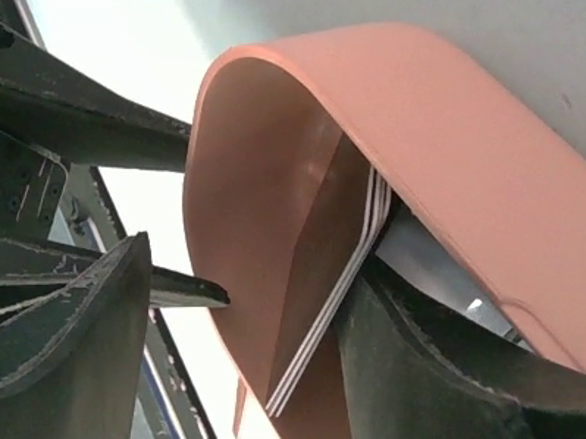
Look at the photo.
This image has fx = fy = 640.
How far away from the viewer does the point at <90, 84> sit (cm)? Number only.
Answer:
17.1
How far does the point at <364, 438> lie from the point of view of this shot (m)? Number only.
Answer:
0.116
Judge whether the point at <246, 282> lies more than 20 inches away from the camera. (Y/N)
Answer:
N
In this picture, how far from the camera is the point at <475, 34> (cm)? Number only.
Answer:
13.1
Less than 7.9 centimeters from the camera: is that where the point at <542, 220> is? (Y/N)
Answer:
N
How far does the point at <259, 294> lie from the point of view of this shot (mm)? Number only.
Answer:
179
